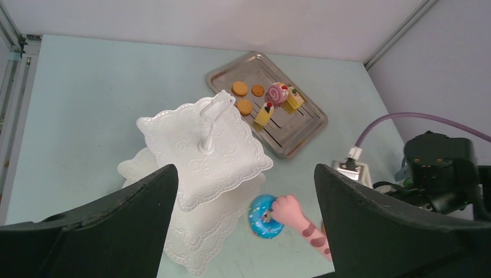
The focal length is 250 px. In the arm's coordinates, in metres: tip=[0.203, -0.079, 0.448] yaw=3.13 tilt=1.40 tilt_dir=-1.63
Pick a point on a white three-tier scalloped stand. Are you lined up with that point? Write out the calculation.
White three-tier scalloped stand: pixel (200, 139)
Where the gripper would land if lowered straight down: (191, 237)
Gap right in the picture: about -0.012 m, ignoring height (the point only appears right of the landing spot because of the viewpoint)
Gap up in the picture: about 0.119 m
Picture right, in the arm's axes = (cos(yaw), sin(yaw)) = (cos(3.13), sin(3.13)) = (-1.000, 0.012)
Picture up, in the arm's axes = (-sin(yaw), cos(yaw)) = (-0.012, -1.000)
Move = gap right * picture right + gap up * picture up = -0.012 * (-1.000, 0.012) + 0.119 * (-0.012, -1.000) = (0.011, -0.119) m
Goal = tip + move = (0.203, -0.079) + (0.011, -0.119) = (0.214, -0.198) m
Distance to move = sqrt(0.011^2 + (-0.119)^2) = 0.120 m
Lined up (within 0.02 m)? 0.120 >= 0.02, so no
